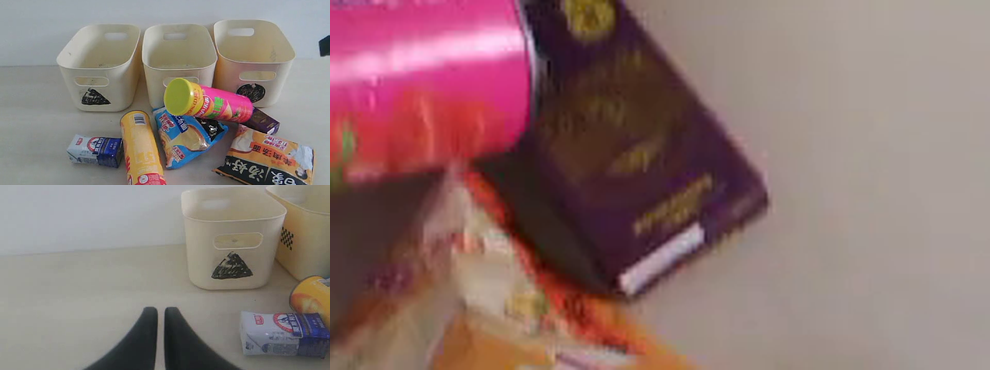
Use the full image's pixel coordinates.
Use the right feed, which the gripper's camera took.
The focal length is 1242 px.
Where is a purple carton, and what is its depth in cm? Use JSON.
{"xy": [629, 132], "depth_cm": 34.5}
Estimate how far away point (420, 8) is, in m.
0.315
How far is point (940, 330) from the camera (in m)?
0.348
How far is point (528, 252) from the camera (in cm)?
34.8
